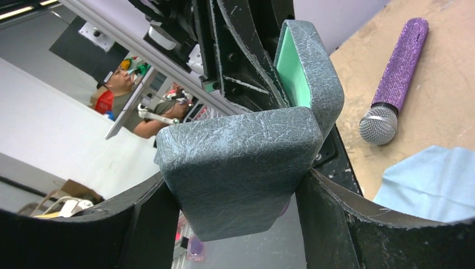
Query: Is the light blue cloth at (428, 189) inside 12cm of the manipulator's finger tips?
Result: No.
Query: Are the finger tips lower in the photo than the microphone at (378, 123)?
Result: Yes.
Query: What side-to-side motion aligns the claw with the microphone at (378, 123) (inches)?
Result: Right: 7.7in.
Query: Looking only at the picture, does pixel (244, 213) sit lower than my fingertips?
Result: Yes.
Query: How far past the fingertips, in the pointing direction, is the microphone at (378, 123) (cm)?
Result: 16.8cm.
